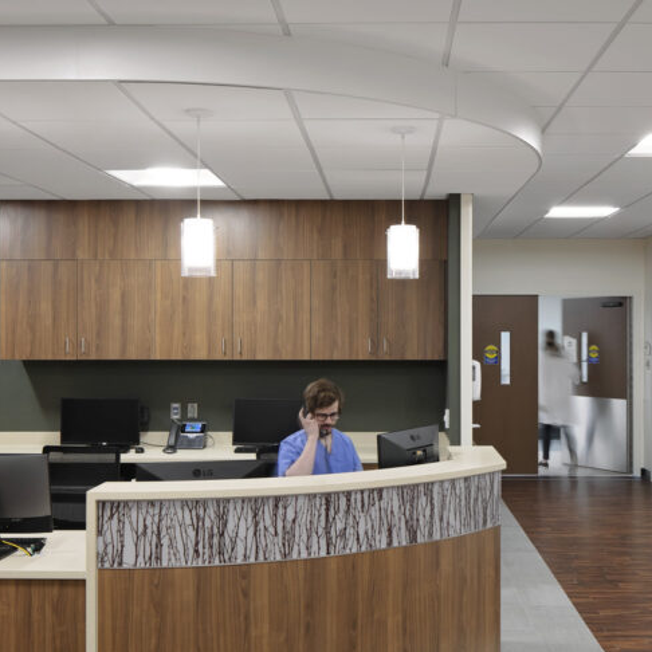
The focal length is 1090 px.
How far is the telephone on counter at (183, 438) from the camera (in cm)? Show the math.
Opposite edges: (167, 437), (208, 437)
Real size ≈ 28.5 cm
Size in pixels = 208 - 167 = 41 px
Depth = focal length * real size / size in pixels = 1090 * 28.5 / 41 = 757.7 cm
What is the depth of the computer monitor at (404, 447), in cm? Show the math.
Opposite edges: (377, 451), (439, 442)
Real size ≈ 28.9 cm
Size in pixels = sqrt((439 - 377)^2 + (451 - 442)^2) = 63 px
Depth = focal length * real size / size in pixels = 1090 * 28.9 / 63 = 500.0 cm
